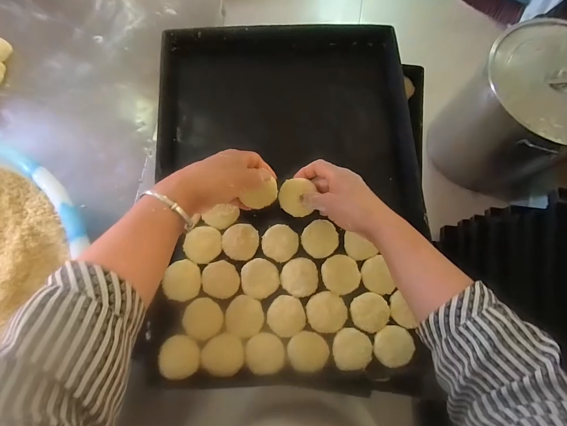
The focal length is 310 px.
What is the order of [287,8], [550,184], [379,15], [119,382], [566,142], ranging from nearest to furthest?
[119,382], [566,142], [550,184], [379,15], [287,8]

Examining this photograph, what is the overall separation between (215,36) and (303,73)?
173 mm

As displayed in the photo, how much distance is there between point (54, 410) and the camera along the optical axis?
0.22 meters

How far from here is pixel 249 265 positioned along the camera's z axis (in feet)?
1.52

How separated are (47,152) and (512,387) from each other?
0.69m

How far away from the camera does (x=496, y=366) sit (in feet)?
0.96

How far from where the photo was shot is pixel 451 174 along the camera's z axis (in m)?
1.41

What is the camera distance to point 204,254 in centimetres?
47.3

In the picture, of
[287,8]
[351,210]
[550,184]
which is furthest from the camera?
[287,8]

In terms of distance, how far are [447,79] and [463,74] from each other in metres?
0.07

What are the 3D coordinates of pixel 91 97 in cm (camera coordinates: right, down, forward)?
(-34.1, -20.5, 54.5)

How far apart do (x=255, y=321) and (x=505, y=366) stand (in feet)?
0.97

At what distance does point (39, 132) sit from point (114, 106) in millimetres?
128

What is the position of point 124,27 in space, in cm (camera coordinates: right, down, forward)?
(-29.5, -34.5, 57.0)

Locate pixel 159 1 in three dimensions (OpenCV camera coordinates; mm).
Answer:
(-239, -408, 590)

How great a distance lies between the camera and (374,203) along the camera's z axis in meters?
0.37

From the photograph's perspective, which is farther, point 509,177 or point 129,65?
point 509,177

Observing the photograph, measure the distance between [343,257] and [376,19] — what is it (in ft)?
5.11

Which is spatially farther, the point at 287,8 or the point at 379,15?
the point at 287,8

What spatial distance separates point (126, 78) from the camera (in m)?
0.56

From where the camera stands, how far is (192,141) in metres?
0.54

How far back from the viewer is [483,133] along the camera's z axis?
1195mm

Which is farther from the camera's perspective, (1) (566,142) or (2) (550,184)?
(2) (550,184)
